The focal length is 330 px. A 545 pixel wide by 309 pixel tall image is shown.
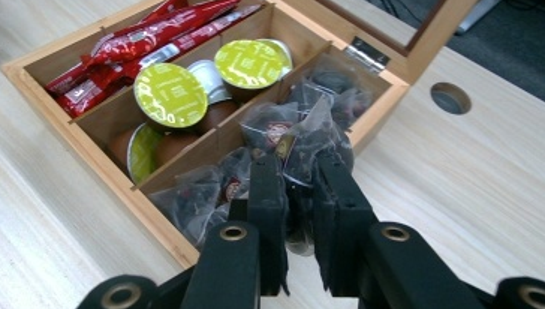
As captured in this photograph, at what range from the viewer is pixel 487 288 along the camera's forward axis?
0.27 m

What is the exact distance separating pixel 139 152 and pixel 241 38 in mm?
145

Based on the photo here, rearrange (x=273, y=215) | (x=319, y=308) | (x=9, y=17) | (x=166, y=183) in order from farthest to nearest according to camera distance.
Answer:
(x=9, y=17) → (x=319, y=308) → (x=166, y=183) → (x=273, y=215)

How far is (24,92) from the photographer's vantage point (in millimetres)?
228

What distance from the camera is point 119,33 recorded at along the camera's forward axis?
0.849 ft

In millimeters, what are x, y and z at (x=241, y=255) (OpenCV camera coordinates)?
(-6, 20, 65)

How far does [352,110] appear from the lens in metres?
0.28

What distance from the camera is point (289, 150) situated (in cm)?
12.2

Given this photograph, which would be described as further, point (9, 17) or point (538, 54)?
point (538, 54)

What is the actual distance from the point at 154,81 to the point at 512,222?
342mm

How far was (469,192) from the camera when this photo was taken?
0.32 meters

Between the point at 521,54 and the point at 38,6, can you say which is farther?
the point at 521,54

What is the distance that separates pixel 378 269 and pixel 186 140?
20.2cm

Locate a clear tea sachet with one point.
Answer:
(301,141)

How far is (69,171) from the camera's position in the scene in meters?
0.28

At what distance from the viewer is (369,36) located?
289 mm

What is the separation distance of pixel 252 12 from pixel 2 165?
261 millimetres

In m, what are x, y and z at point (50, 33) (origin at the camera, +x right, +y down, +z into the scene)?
(-0.249, -0.135, 0.360)
